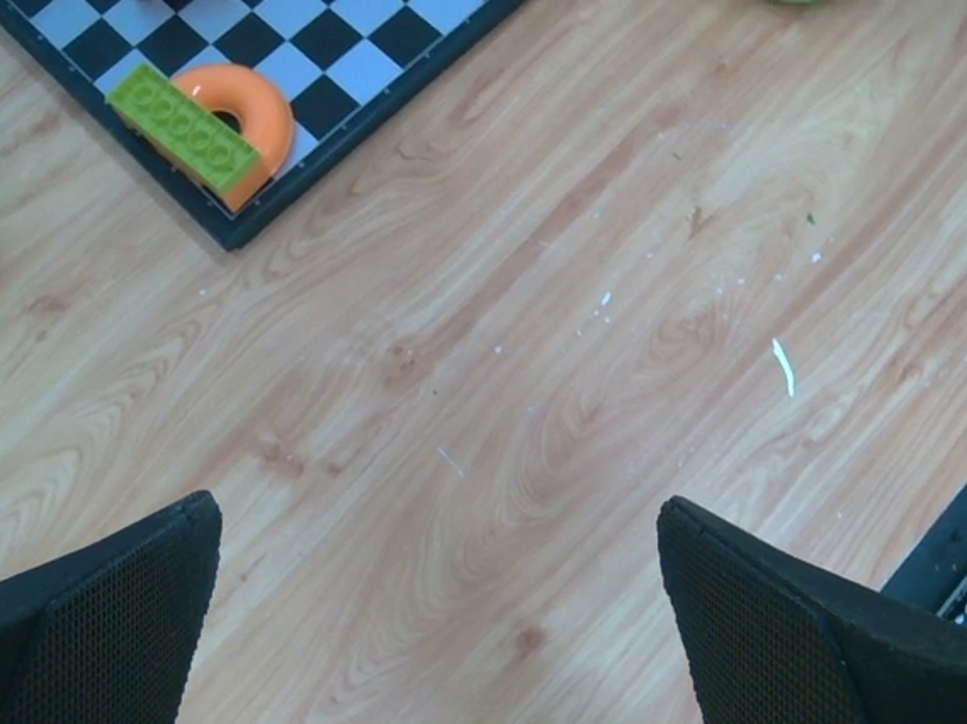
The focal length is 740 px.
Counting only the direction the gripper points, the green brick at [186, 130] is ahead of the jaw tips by 31 centimetres.
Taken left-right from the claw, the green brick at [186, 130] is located 15 centimetres to the left.
